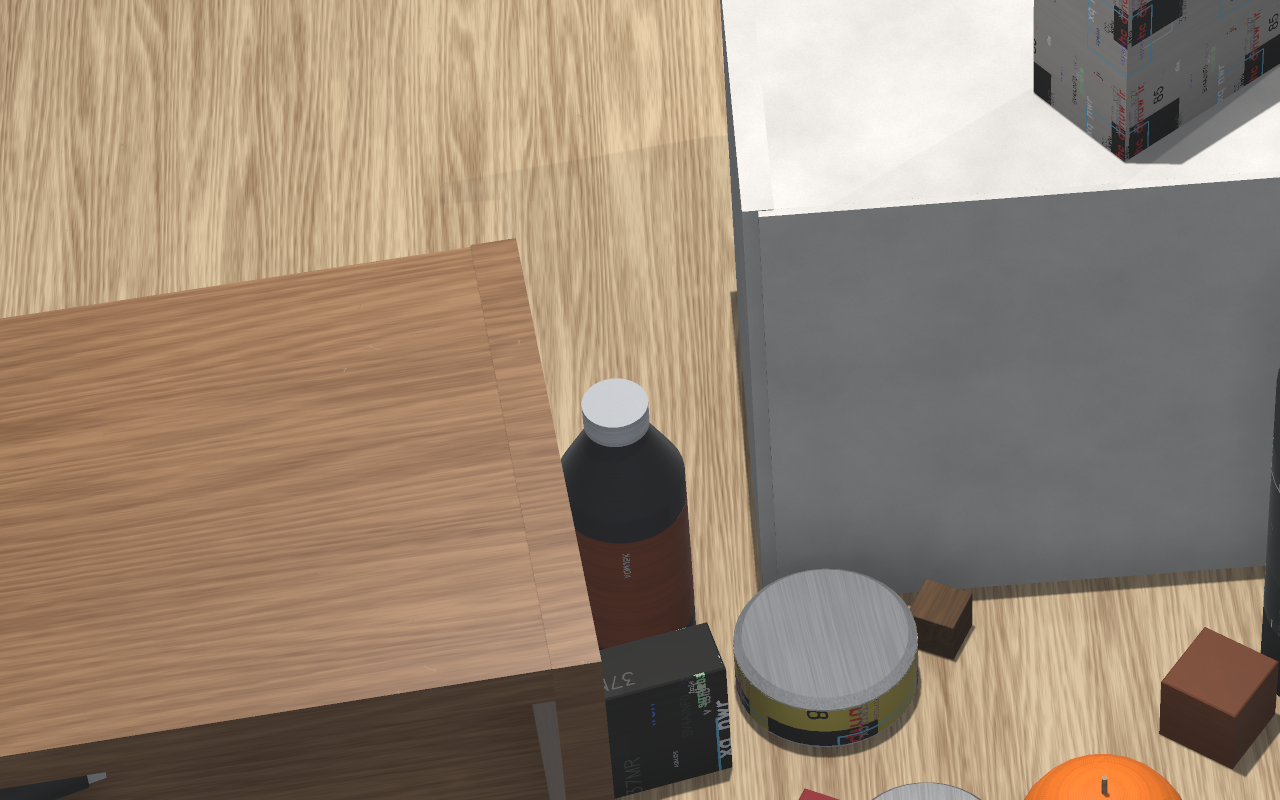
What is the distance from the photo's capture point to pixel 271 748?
1.995 meters

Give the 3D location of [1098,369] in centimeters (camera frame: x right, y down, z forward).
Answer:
(20.7, -1.4, 221.1)

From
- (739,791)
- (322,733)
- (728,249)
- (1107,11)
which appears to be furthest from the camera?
(728,249)

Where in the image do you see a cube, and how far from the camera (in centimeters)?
(942, 618), 227.5 centimeters

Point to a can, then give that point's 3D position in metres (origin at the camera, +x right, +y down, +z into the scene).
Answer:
[826,657], at (0.085, 0.118, 2.247)

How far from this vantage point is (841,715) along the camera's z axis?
2235mm

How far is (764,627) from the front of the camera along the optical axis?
89.04 inches

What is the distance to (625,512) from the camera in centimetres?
221.3

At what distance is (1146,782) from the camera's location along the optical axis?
2145 mm

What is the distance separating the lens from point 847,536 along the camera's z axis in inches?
89.97

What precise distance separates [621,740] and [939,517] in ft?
0.621

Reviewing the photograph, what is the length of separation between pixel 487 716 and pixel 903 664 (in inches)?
12.02

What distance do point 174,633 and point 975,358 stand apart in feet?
1.773

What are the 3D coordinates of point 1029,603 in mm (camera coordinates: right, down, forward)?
(183, 96, 2308)

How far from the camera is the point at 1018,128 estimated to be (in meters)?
2.156

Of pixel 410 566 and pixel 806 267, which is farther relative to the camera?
pixel 806 267

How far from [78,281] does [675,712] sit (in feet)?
1.496

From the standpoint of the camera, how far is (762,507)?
2.272 meters

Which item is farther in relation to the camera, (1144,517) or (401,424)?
(1144,517)
